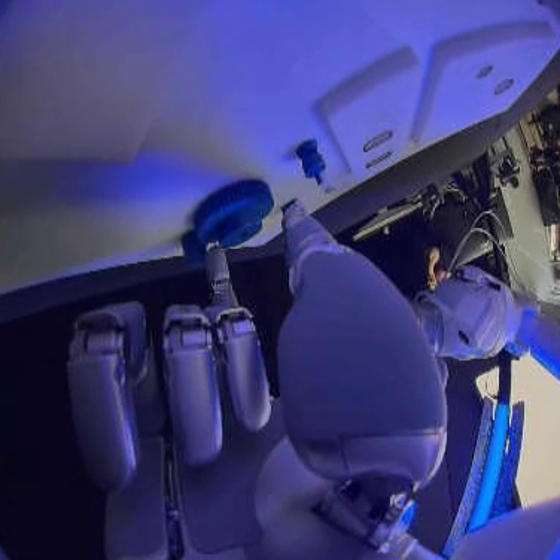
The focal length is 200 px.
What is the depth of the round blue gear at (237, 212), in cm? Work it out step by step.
Actual size: about 5.6 cm
Edge pixels: (196, 233), (271, 196)
Apparent size = sqrt((271 - 196)^2 + (233 - 196)^2) = 84 px
Depth = focal length * actual size / apparent size = 200 * 5.6 / 84 = 13.3 cm
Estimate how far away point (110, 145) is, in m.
0.049
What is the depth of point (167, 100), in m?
0.048
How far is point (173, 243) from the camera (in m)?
0.155
